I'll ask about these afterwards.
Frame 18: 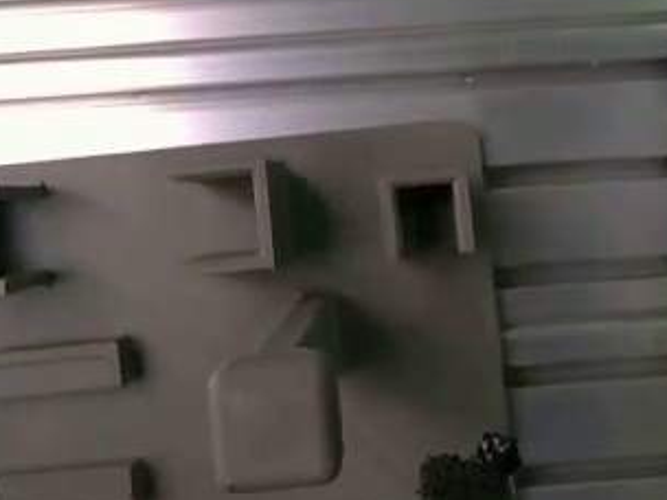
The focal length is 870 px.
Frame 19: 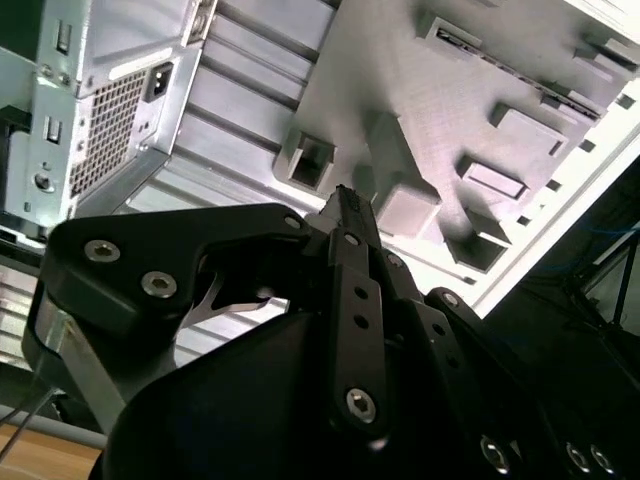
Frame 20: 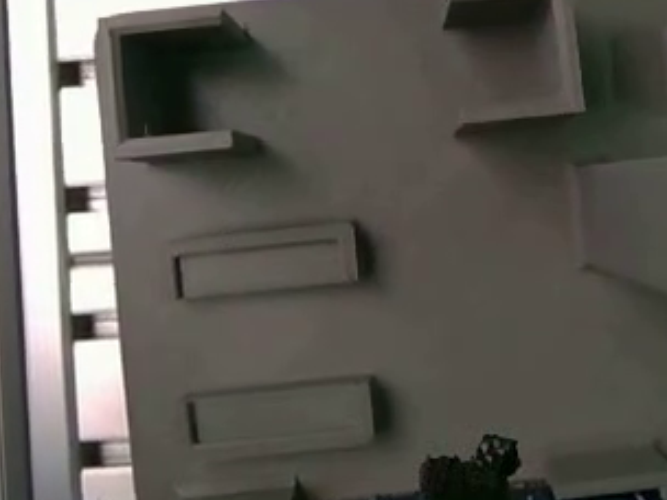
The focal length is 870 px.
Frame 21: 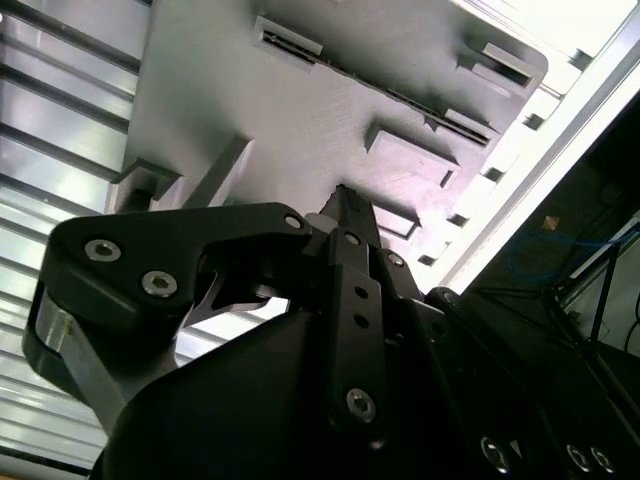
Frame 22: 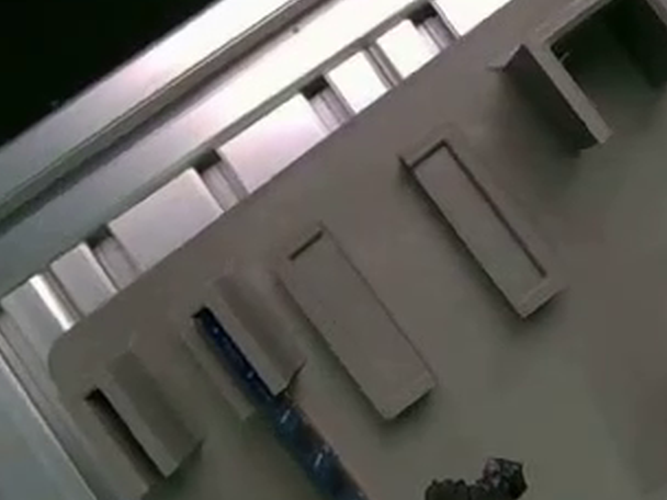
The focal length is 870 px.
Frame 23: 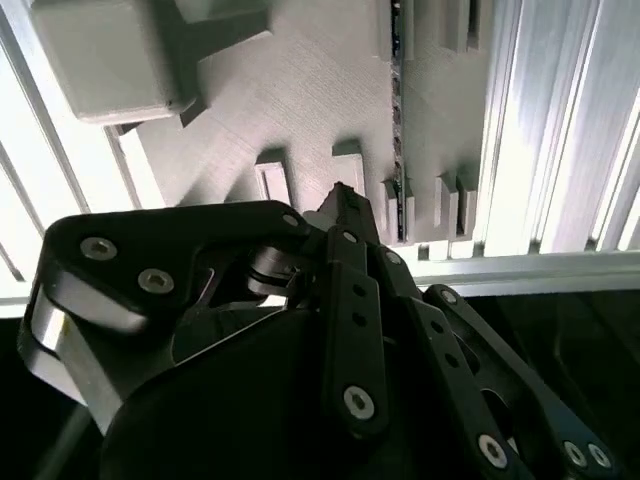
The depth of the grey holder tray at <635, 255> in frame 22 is 25.1 centimeters.
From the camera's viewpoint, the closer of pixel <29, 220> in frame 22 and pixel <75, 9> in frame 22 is pixel <29, 220> in frame 22.
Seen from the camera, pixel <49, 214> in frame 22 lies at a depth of 27.0 centimeters.
